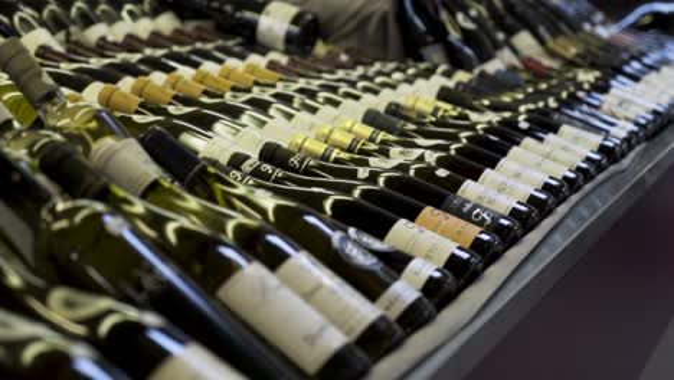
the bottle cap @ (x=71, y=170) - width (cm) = 3
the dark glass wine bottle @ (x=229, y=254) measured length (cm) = 30
